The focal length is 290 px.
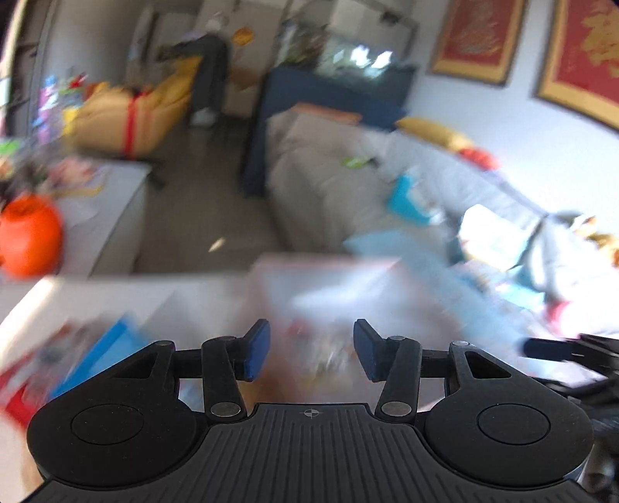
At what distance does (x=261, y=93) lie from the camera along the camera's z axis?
5.538 feet

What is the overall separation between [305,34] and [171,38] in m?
4.25

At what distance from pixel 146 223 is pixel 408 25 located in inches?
92.10

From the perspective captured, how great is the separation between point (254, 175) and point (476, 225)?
1.42 metres

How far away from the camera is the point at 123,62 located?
3132 mm

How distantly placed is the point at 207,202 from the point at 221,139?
69.61 inches

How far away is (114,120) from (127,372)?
1.66 m

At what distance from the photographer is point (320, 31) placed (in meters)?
1.58

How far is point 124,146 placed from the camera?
1.30 meters

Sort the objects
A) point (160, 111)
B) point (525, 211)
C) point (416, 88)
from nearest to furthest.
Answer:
point (525, 211), point (160, 111), point (416, 88)

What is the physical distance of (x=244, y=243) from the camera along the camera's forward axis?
1.46m

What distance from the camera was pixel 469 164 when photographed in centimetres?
118.5

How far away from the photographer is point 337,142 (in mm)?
1593

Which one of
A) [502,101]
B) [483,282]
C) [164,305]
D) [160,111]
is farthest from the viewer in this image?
[160,111]

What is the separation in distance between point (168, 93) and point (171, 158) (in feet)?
2.93

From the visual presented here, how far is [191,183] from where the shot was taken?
6.124 ft

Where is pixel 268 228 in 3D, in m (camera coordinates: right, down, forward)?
(-0.260, -0.157, 1.671)

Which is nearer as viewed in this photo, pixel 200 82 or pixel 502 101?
pixel 502 101

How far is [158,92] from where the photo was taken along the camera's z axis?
4.503 ft

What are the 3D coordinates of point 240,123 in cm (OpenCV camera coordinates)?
(-87.0, -155.8, 311.1)

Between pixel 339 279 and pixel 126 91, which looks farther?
pixel 126 91

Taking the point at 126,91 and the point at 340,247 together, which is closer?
the point at 340,247

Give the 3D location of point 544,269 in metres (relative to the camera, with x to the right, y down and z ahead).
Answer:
(0.810, 0.051, 0.778)
